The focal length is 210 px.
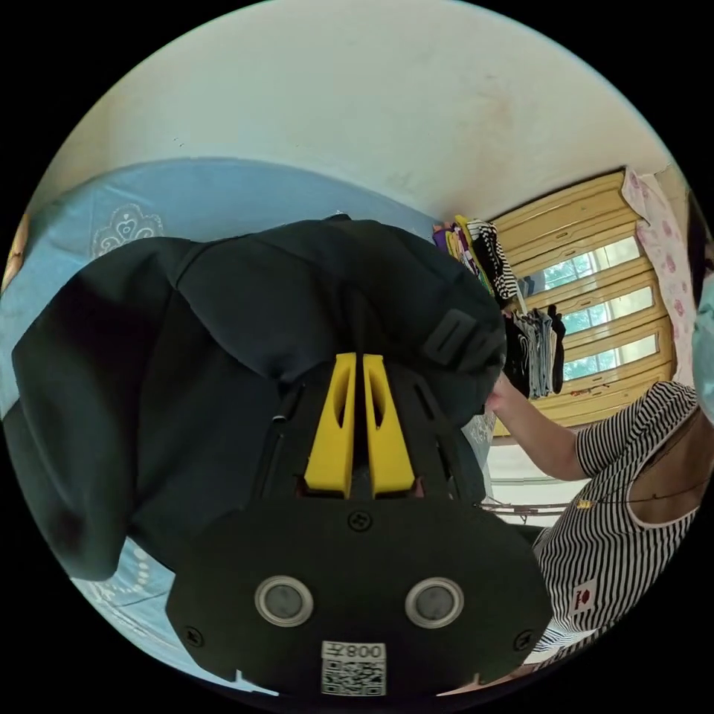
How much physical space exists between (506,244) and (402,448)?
1.920 m

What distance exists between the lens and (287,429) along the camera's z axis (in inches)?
3.04

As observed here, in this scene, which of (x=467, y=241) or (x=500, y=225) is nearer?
(x=467, y=241)

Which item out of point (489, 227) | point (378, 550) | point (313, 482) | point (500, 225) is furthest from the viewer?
point (500, 225)

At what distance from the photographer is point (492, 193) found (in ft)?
2.736

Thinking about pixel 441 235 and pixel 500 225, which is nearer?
pixel 441 235

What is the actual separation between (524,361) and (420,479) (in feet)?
3.786

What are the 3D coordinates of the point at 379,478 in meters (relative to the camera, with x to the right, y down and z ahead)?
(0.006, 0.038, 0.063)

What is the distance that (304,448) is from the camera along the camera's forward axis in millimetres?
71

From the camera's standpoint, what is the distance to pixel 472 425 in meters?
0.621

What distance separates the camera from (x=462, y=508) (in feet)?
0.157

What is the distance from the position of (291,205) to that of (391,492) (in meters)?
0.437

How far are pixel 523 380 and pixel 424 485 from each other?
1.197 m

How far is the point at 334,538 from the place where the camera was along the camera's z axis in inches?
1.68

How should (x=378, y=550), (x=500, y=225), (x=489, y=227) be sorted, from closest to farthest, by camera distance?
(x=378, y=550) → (x=489, y=227) → (x=500, y=225)

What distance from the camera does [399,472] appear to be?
2.55 inches

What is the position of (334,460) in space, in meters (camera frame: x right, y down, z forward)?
(-0.009, 0.034, 0.068)

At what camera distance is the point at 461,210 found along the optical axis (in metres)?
0.980

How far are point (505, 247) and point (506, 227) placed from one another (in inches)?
7.11

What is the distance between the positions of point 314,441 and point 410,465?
36 millimetres

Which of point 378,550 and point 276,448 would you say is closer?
point 378,550

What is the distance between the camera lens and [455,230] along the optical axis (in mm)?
801

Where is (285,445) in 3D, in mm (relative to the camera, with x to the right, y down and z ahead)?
(-28, 31, 72)
